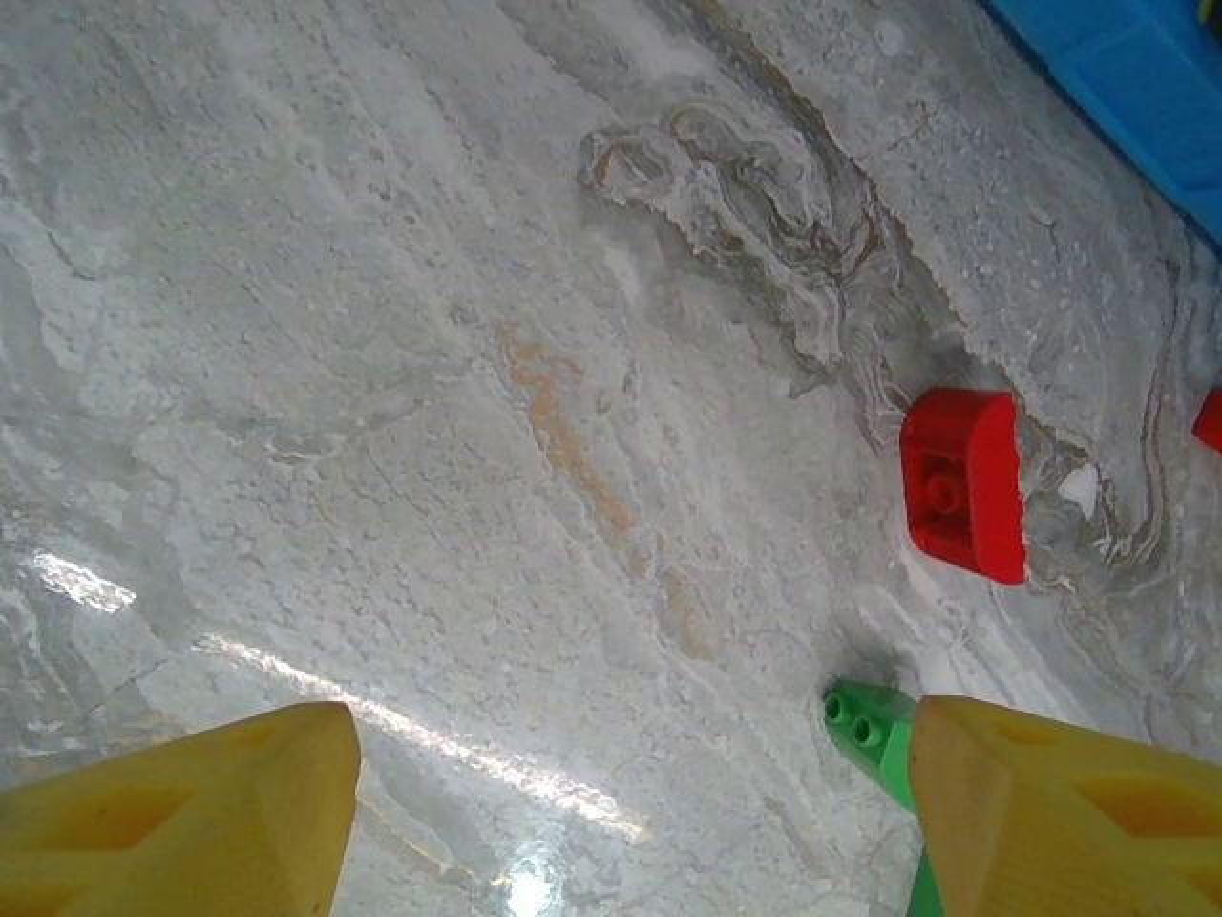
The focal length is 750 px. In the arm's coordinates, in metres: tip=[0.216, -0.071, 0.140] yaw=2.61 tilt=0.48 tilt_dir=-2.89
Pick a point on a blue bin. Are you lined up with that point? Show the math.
Blue bin: at (1135, 62)
Where the gripper would land: (474, 533)
Error right in the image: about 0.181 m
Error up in the image: about 0.132 m
Image right, in the arm's axes = (cos(yaw), sin(yaw)) = (cos(2.61), sin(2.61)) = (-0.862, 0.507)
Image up, in the arm's axes = (-sin(yaw), cos(yaw)) = (-0.507, -0.862)
Move = error right * image right + error up * image up = 0.181 * (-0.862, 0.507) + 0.132 * (-0.507, -0.862) = (-0.223, -0.022) m
New position = tip + move = (0.216, -0.071) + (-0.223, -0.022) = (-0.007, -0.093) m
Distance to move = sqrt((-0.223)^2 + (-0.022)^2) = 0.224 m
Lined up (within 0.02 m)? 0.224 >= 0.02, so no
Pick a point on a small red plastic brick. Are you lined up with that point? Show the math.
Small red plastic brick: at (957, 438)
Where the gripper would land: (474, 533)
Error right in the image: about 0.146 m
Error up in the image: about 0.024 m
Image right, in the arm's axes = (cos(yaw), sin(yaw)) = (cos(2.61), sin(2.61)) = (-0.862, 0.507)
Image up, in the arm's axes = (-sin(yaw), cos(yaw)) = (-0.507, -0.862)
Move = error right * image right + error up * image up = 0.146 * (-0.862, 0.507) + 0.024 * (-0.507, -0.862) = (-0.138, 0.053) m
New position = tip + move = (0.216, -0.071) + (-0.138, 0.053) = (0.078, -0.018) m
Distance to move = sqrt((-0.138)^2 + 0.053^2) = 0.148 m
Lined up (within 0.02 m)? 0.148 >= 0.02, so no
